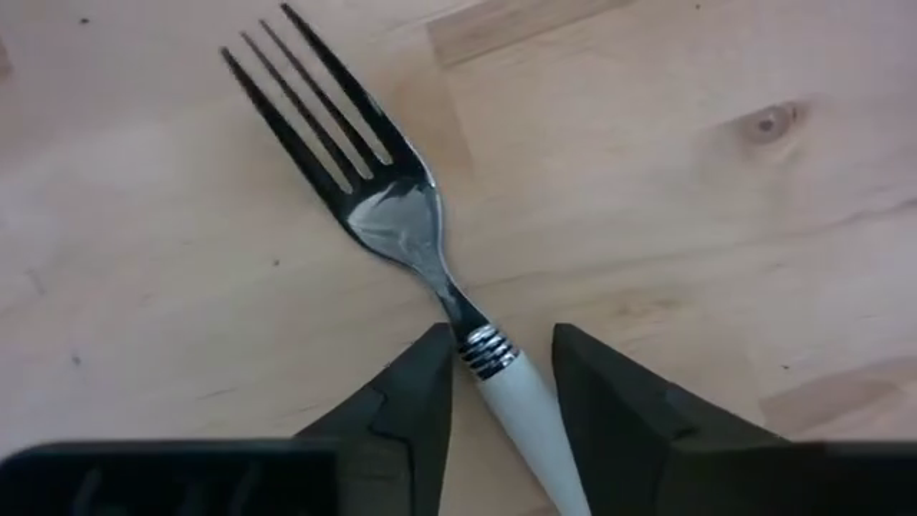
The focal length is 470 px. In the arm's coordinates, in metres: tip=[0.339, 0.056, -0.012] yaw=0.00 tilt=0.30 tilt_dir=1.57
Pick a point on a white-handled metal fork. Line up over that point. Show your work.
White-handled metal fork: at (387, 212)
Spot straight below the gripper: (505, 343)
Gap right in the image ≈ -0.027 m
Gap up in the image ≈ 0.031 m
Image right, in the arm's axes = (cos(yaw), sin(yaw)) = (cos(0.00), sin(0.00)) = (1.000, 0.000)
Image up, in the arm's axes = (-sin(yaw), cos(yaw)) = (0.000, 1.000)
Move = gap right * image right + gap up * image up = -0.027 * (1.000, 0.000) + 0.031 * (0.000, 1.000) = (-0.027, 0.031) m
New position = tip + move = (0.339, 0.056) + (-0.027, 0.031) = (0.312, 0.087) m
Length of the move = sqrt((-0.027)^2 + 0.031^2) = 0.041 m
Lined up before moving (within 0.02 m)? 0.041 >= 0.02, so no
